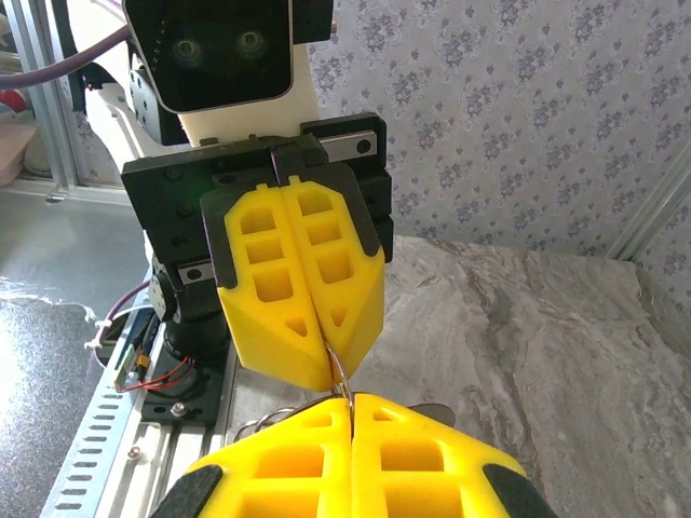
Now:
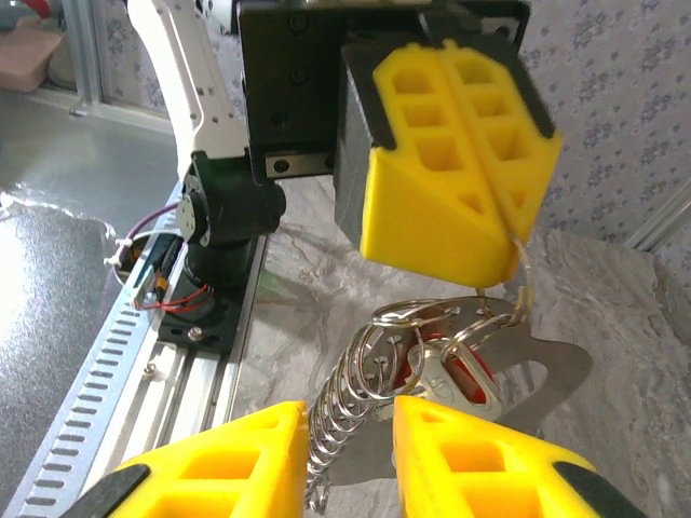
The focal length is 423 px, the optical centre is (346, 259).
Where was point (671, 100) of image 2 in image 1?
[622, 117]
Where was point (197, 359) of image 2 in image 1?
[182, 435]
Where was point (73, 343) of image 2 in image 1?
[56, 436]
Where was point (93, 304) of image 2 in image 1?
[75, 392]
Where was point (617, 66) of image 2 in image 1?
[564, 92]
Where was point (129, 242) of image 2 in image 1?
[108, 323]
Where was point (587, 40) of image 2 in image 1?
[531, 73]
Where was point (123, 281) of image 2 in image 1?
[104, 363]
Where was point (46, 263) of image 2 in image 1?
[27, 356]
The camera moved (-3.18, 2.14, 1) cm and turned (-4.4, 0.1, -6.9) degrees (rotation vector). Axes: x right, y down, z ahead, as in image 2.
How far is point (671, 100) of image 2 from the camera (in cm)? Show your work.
Same point in image 1: (622, 117)
Lens distortion: small
With the camera's turn undone = (622, 117) rotated by (4.4, -0.1, 6.9) degrees = (646, 116)
Shift in x = 646 - 671 = -25 px
Pixels from centre = 646 - 346 = 300 px
Depth = (focal length * move right - pixels from centre * move ahead) / shift = (423 * (-3.18) - 300 * 1) / (-25) = (-1345.14 - 300) / (-25) = -1645.14 / (-25) = 65.8 cm
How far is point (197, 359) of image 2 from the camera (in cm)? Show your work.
Same point in image 1: (182, 435)
Lens distortion: small
With the camera's turn undone = (182, 435) rotated by (4.4, -0.1, 6.9) degrees = (168, 378)
Shift in x = 168 - 197 = -29 px
Pixels from centre = 168 - 346 = -178 px
Depth = (focal length * move right - pixels from centre * move ahead) / shift = (423 * (-3.18) - (-178) * 1) / (-29) = (-1345.14 - (-178)) / (-29) = -1167.14 / (-29) = 40.2 cm
